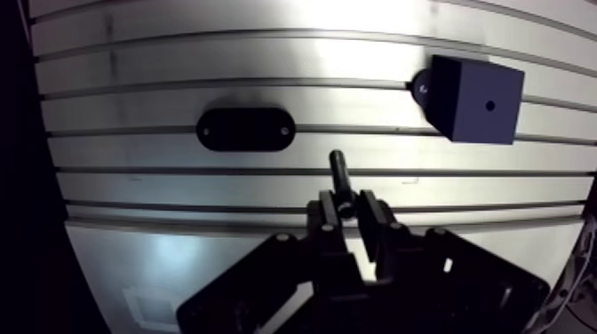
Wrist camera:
[request] Would you say the table at column 178, row 191 lies more than 7.1 inches from where the camera is?
[reply] yep
[request] How far back from the lens is the surface at column 45, row 66?
[reply] Roughly 13.0 inches from the viewpoint.
[request] what's the gap in depth from the surface at column 575, row 190 to the surface at column 122, row 316
[reply] 3.9 inches behind.
[request] Between the surface at column 45, row 66 and the table at column 178, row 191, how far is it?
[reply] approx 9.3 inches
